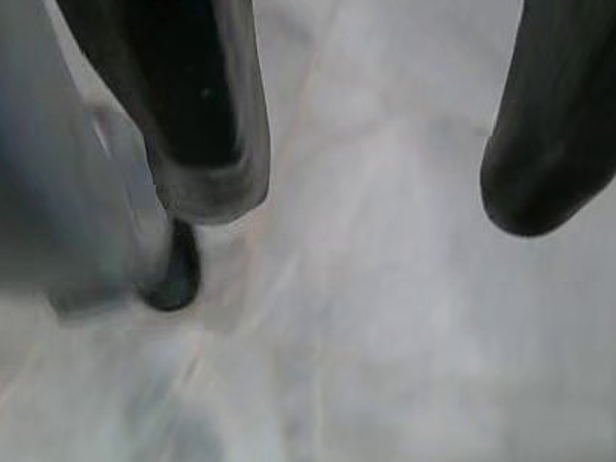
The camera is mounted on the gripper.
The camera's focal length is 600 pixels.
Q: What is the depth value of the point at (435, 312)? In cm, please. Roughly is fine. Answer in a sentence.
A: The point at (435, 312) has a depth from the camera of 61 centimetres.
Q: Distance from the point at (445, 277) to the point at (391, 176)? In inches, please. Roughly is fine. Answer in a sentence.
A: The direct distance between the point at (391, 176) and the point at (445, 277) works out to 5 inches.
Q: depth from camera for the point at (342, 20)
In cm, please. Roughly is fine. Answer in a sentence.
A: The estimated depth of the point at (342, 20) from the camera is 64 centimetres.
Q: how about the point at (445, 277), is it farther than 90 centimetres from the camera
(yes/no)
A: No
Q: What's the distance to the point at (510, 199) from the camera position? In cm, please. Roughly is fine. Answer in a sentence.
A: The point at (510, 199) is at a depth of 9 centimetres.
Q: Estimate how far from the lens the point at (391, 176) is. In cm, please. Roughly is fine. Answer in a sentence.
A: The range from the camera to the point at (391, 176) is 63 centimetres.
